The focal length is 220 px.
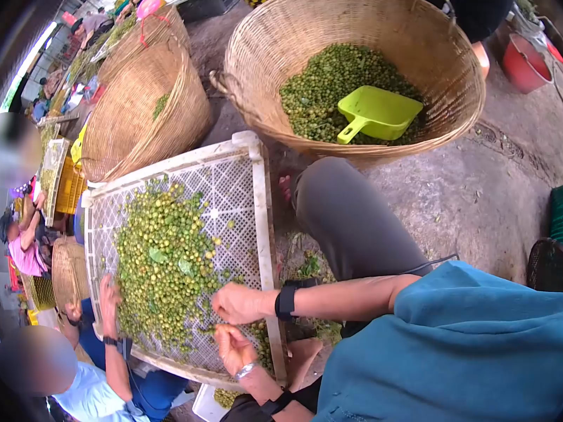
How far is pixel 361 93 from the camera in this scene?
0.63 meters

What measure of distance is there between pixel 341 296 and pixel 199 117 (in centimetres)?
73.6

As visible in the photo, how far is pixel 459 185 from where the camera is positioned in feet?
1.94

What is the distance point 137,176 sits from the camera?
539 mm

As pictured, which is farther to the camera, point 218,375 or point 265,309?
point 218,375

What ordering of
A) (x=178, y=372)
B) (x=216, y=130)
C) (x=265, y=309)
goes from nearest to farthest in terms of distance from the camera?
(x=265, y=309) → (x=178, y=372) → (x=216, y=130)

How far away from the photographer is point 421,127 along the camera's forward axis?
20.99 inches

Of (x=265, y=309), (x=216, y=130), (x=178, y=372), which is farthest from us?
(x=216, y=130)

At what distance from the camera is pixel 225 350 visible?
12.91 inches

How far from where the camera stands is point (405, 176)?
2.153ft

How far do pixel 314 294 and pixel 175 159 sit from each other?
45.0 centimetres

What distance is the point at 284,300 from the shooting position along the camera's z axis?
0.30 m

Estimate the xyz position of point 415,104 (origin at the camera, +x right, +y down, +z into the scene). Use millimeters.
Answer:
(430, -349, 540)

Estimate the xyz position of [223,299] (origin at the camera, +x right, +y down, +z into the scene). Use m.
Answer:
(-0.100, 0.149, 0.336)

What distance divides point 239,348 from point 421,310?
0.35 metres

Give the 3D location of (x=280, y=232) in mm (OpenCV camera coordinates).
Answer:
(-5, 76, 771)

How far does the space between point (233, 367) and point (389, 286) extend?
0.30 m

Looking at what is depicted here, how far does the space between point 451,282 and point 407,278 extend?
0.08 m

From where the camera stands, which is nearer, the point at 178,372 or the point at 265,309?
the point at 265,309

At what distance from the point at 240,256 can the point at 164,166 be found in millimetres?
312

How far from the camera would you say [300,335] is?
0.67 m

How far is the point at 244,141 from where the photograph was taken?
1.371 feet

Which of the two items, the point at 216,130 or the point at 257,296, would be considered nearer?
the point at 257,296
